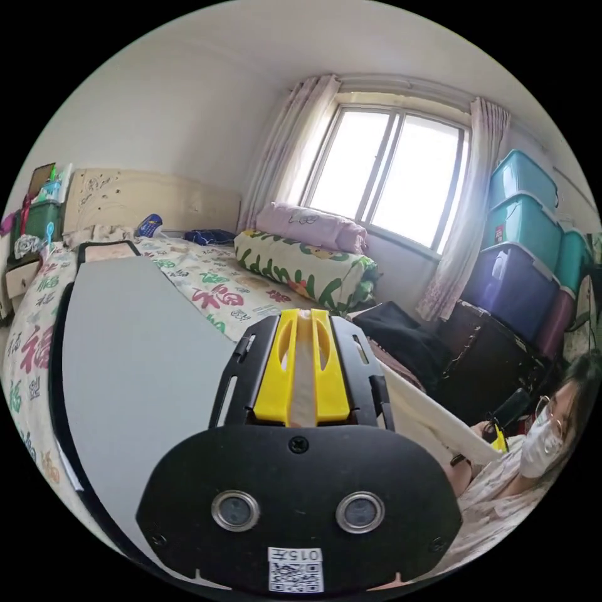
> the depth at the spot at pixel [435, 172]? No need to be exact.
4 feet
> What distance separates the spot at pixel [372, 171] from the camera? No need to be exact.
6 feet
> If you measured from the camera, would the spot at pixel [392, 202] or the spot at pixel [228, 177] be closer?
the spot at pixel [392, 202]
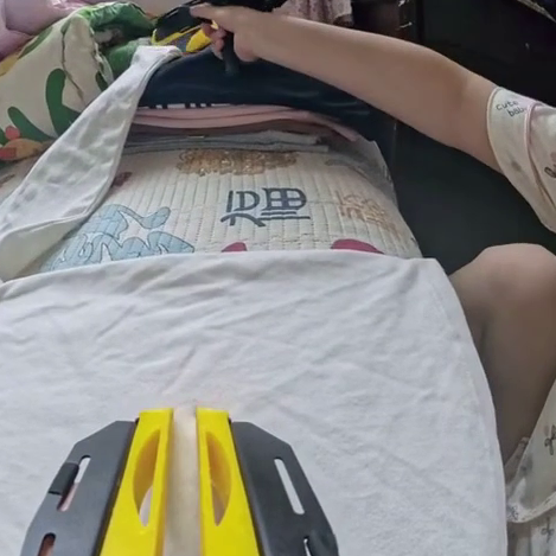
> the depth at the spot at pixel [212, 293]? No need to be exact.
1 foot
> What distance separates the spot at pixel [282, 158] from the camera? No need to be exact.
2 feet
> If you measured from the camera, would the spot at pixel [88, 186] or the spot at pixel [1, 307] be closer?
the spot at pixel [1, 307]
